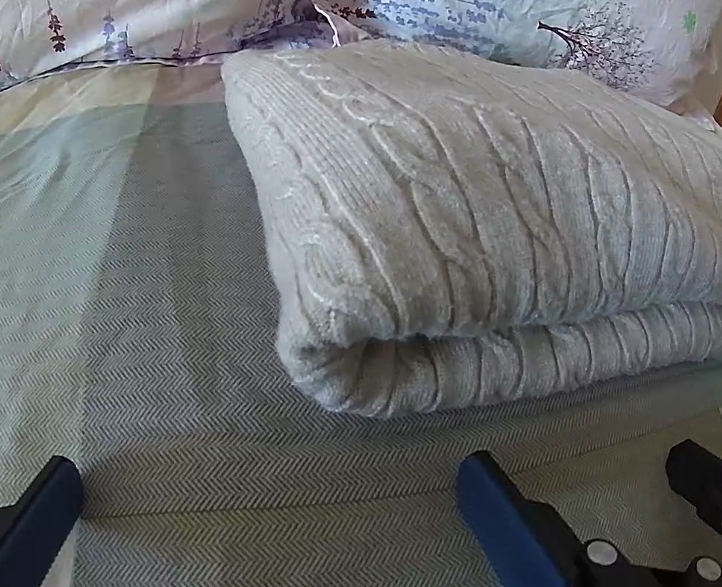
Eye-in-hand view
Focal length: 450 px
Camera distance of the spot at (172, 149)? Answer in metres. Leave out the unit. 0.187
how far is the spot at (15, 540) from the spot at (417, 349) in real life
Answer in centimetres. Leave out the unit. 9.9
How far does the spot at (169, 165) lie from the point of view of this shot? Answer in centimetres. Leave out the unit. 17.8
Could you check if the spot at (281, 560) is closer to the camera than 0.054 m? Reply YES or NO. NO
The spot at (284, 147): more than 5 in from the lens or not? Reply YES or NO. NO
